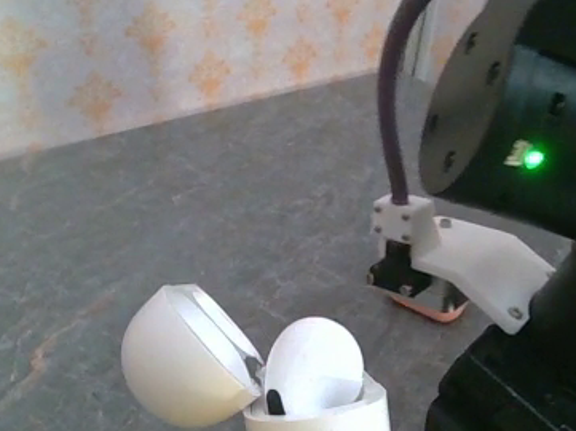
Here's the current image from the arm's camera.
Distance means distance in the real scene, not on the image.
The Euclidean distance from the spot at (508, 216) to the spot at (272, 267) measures 33.9 cm.
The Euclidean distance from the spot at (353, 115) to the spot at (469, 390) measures 58.6 cm.
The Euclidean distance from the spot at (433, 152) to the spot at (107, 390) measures 27.8 cm.
